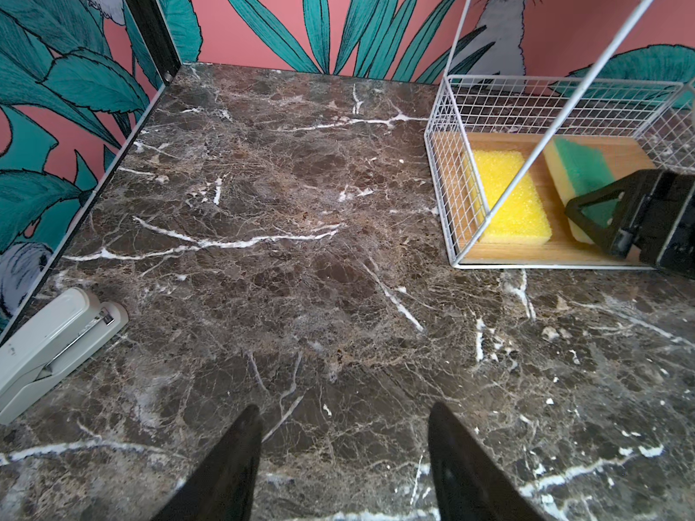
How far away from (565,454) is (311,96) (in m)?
0.48

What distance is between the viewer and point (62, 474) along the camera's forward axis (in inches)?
8.50

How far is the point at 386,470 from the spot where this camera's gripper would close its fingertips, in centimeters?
16.9

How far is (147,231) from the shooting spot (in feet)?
1.03

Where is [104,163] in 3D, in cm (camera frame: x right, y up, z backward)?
(-34.5, 12.9, -40.7)

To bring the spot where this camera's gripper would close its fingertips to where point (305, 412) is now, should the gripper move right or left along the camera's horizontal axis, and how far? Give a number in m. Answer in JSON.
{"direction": "left", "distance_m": 0.032}

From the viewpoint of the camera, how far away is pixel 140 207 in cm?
32.9

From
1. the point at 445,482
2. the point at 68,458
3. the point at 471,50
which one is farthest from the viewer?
the point at 471,50

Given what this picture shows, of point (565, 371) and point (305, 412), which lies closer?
point (305, 412)

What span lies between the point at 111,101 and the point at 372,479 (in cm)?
54.1

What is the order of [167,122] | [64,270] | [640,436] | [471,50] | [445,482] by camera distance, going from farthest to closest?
[471,50] > [167,122] > [64,270] > [640,436] > [445,482]

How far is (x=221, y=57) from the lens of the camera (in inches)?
19.42

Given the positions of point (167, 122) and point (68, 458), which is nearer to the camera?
point (68, 458)

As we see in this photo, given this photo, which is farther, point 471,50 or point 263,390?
point 471,50

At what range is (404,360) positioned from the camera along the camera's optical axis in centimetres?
26.7

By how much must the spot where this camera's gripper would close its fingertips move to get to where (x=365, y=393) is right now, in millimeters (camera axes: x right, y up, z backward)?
(17, -57, -157)

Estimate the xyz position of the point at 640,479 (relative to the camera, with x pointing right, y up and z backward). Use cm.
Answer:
(22.7, -15.9, -23.6)

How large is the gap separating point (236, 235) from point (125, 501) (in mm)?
219

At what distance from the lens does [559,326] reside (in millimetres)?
291

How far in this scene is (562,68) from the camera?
1.576ft

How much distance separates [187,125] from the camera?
397 mm

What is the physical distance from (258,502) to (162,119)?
439 millimetres

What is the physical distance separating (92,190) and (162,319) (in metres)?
0.25

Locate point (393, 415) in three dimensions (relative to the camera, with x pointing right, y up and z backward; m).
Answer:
(0.038, -0.119, -0.246)

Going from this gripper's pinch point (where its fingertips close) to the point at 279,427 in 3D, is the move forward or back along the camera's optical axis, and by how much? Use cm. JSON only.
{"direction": "forward", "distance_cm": 14.2}

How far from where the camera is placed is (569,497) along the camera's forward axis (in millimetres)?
228

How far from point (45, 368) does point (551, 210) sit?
0.51 m
